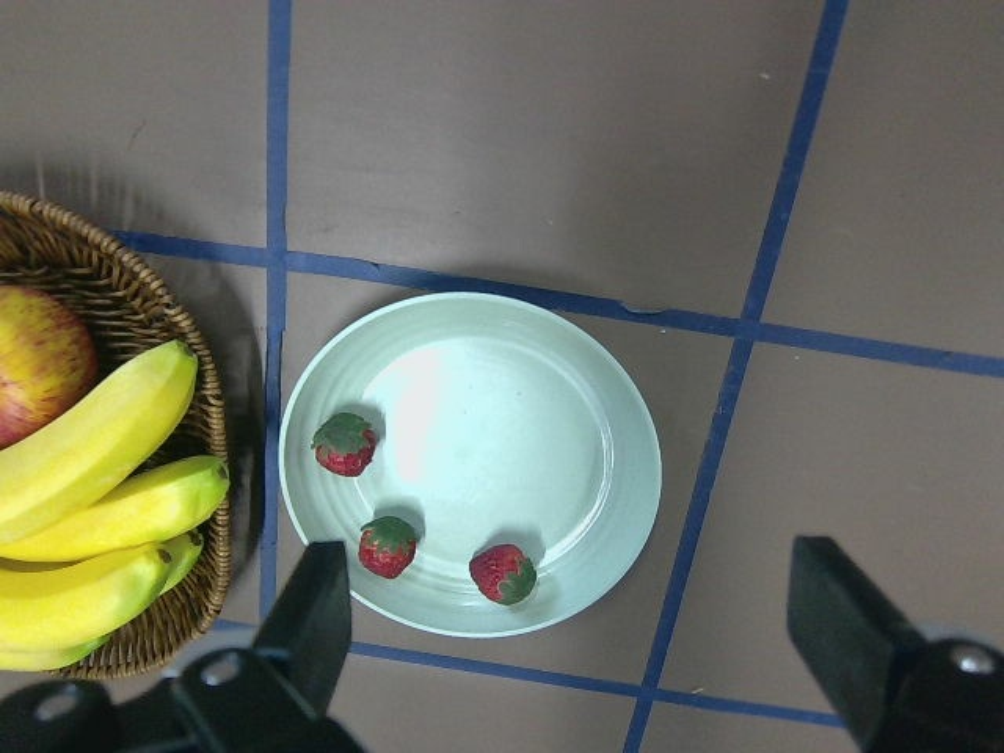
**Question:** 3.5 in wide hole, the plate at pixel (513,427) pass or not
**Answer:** No

